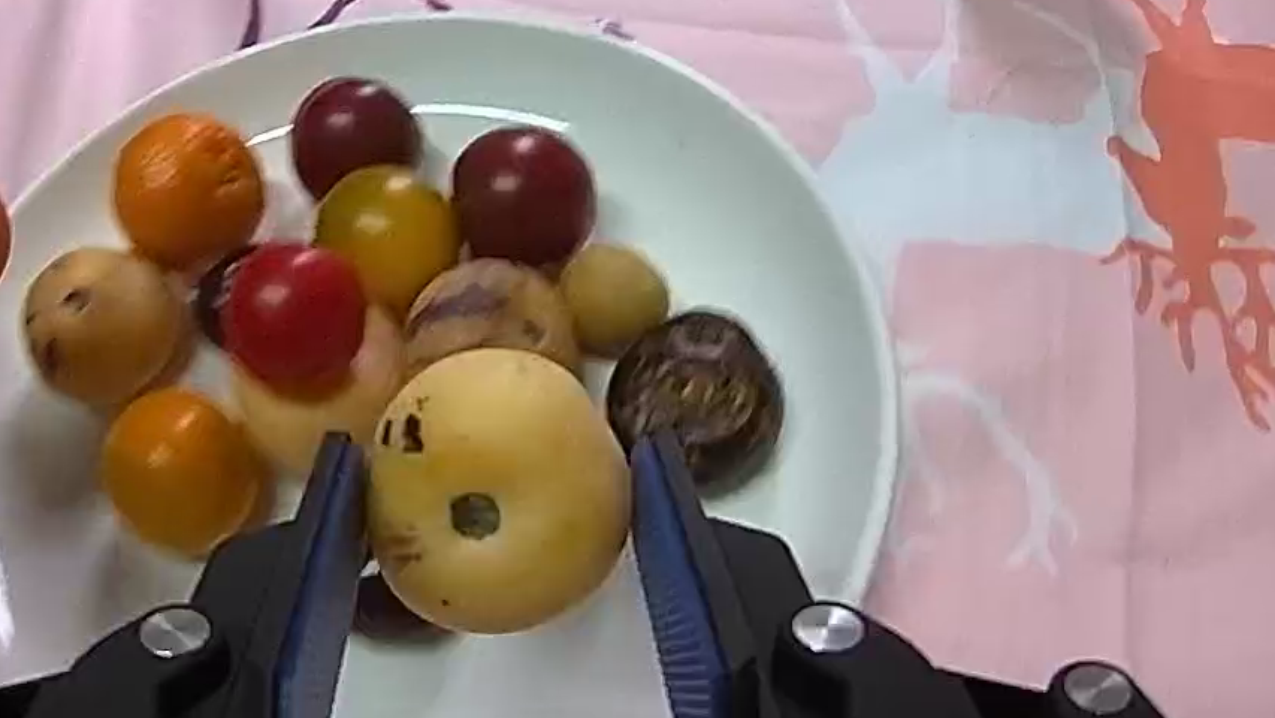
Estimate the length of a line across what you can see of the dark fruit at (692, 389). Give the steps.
Real size ≈ 4.0 cm
Opposite edges: (626, 354), (779, 435)
Size in the image = √((779 - 626)² + (435 - 354)²) = 173 px
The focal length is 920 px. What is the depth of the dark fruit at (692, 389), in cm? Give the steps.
Depth = focal length × real size / size in the image = 920 × 4.0 / 173 = 21.3 cm
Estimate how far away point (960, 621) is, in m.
0.176
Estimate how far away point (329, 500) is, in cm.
10.1
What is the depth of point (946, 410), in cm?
21.1
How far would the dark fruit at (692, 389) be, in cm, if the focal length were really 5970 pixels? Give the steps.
Depth = focal length × real size / size in the image = 5970 × 4.0 / 173 = 138.0 cm
